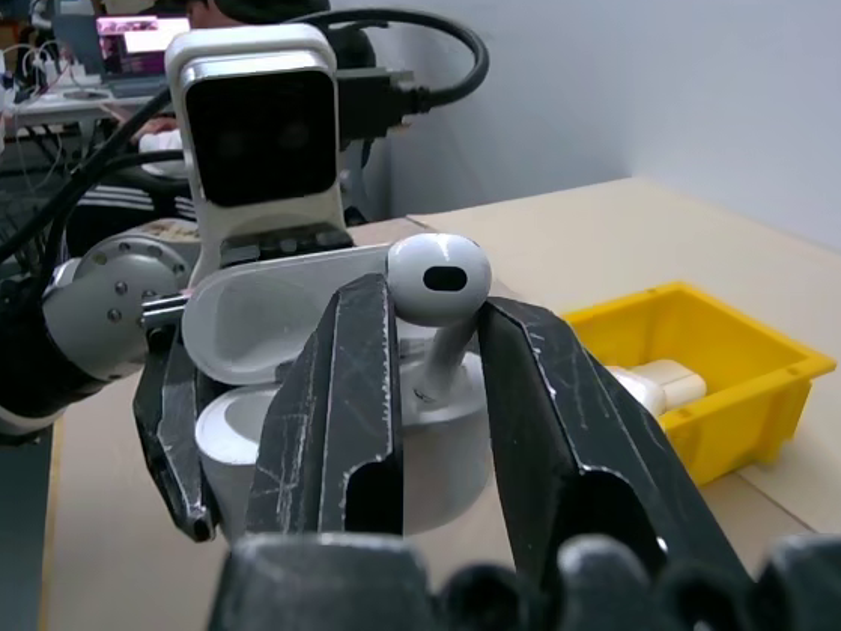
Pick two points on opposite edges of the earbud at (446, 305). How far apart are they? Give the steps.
Actual size ≈ 2.4 cm
Edges: (428, 235), (461, 365)
Apparent size = sqrt((461 - 428)^2 + (365 - 235)^2) = 134 px
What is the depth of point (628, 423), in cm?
6.5
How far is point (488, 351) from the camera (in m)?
0.090
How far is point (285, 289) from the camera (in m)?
0.144
